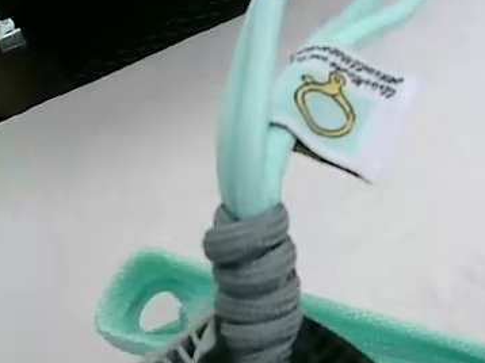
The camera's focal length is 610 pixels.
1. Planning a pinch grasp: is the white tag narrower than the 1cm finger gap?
no
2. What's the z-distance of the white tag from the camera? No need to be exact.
about 12cm
